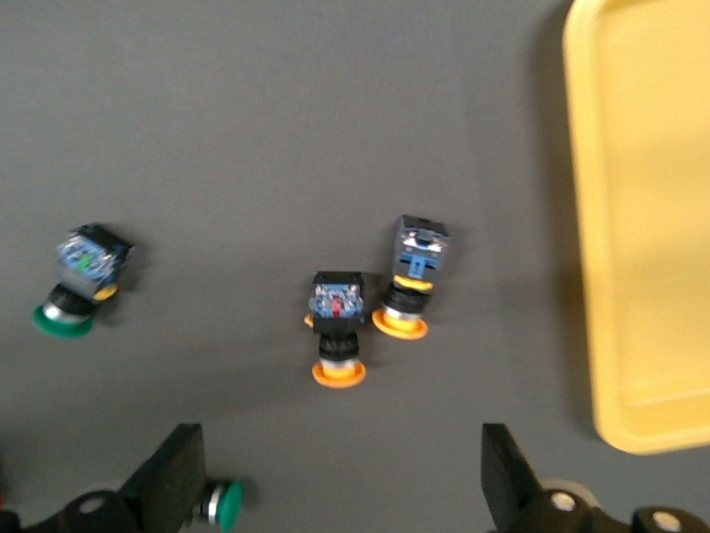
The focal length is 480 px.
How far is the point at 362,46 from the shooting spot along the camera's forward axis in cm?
29.8

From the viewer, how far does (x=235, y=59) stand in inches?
11.97

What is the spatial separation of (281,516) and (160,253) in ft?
0.853

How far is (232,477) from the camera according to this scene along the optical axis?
41.5 centimetres

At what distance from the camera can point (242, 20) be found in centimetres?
29.6

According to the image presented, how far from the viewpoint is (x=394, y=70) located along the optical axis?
301 mm

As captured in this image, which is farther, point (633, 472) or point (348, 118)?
point (633, 472)

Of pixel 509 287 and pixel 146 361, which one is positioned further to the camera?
pixel 146 361

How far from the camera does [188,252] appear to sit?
0.348 metres

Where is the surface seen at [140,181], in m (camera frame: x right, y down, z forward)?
(-0.149, -0.059, 0.332)

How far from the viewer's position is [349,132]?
31.5 cm

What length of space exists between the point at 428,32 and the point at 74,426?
1.361 feet

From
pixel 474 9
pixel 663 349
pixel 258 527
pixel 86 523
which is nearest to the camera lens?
pixel 86 523

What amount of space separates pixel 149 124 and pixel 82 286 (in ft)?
0.394

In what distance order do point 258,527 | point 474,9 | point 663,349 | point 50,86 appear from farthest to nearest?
point 258,527, point 663,349, point 50,86, point 474,9

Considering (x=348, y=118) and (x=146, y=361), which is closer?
(x=348, y=118)

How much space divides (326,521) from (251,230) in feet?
0.905

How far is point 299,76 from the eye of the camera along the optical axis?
1.002 feet

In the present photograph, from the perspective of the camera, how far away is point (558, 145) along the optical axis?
1.019ft

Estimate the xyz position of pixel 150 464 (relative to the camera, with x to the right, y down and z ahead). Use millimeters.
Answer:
(-53, 52, 123)

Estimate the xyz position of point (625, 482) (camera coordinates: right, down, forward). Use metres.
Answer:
(0.233, 0.185, 0.397)

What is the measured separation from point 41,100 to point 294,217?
0.599ft

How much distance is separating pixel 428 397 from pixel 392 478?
0.288 feet
